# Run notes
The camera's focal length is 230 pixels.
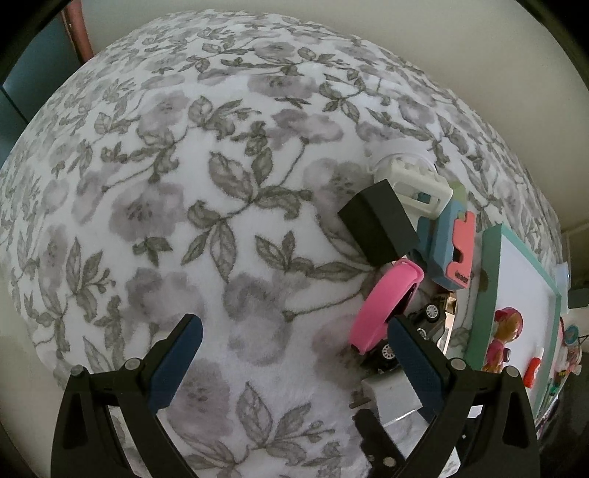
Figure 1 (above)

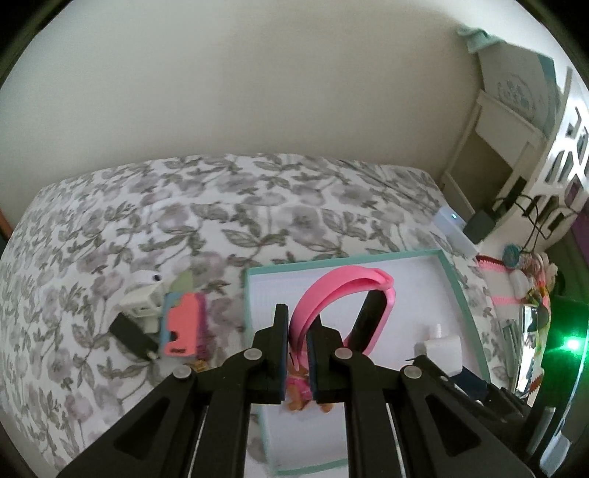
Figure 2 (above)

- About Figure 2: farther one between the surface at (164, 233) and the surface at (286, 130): The surface at (286, 130).
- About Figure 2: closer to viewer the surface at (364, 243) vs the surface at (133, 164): The surface at (364, 243).
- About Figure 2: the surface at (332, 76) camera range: 13 in.
